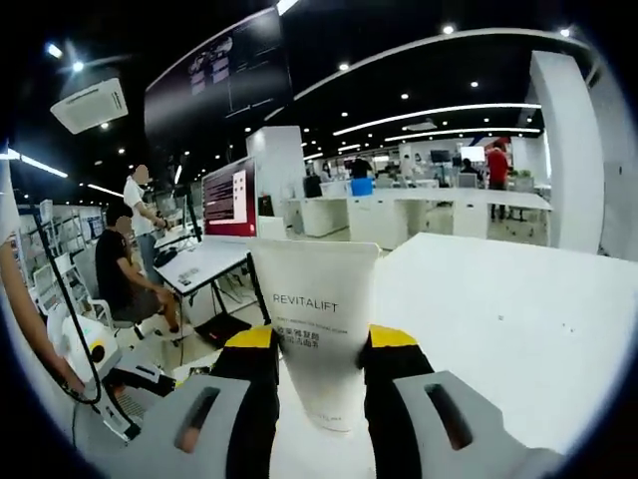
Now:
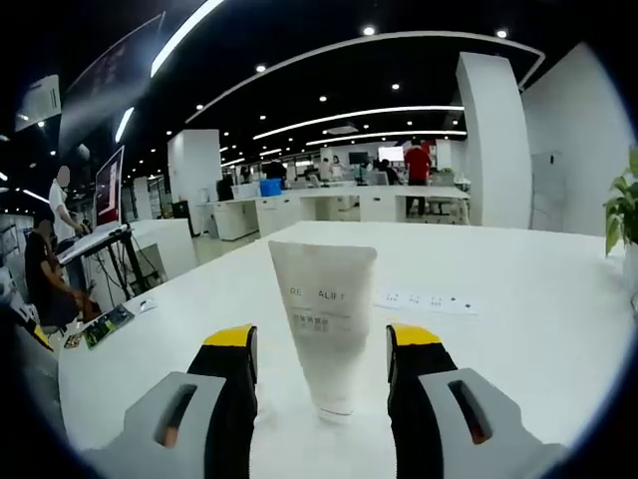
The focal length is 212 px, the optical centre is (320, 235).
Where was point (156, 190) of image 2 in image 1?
hidden
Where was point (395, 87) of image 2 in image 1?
[473, 84]
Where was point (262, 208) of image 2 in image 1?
[354, 207]
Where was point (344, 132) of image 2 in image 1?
[423, 128]
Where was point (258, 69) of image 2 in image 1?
[341, 67]
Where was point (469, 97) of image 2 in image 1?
[545, 99]
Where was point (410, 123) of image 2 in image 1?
[486, 120]
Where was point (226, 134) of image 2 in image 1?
[307, 130]
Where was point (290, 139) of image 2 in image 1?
[369, 135]
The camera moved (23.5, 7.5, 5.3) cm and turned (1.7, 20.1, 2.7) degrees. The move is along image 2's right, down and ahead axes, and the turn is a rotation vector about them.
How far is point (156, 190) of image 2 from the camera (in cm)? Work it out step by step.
In image 1: hidden, so can't triangulate
Depth by eye ≈ 433.8 cm
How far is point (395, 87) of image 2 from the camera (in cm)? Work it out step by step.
In image 1: (473, 84)
Lens distortion: too large to triangulate
Depth by eye ≈ 316.8 cm
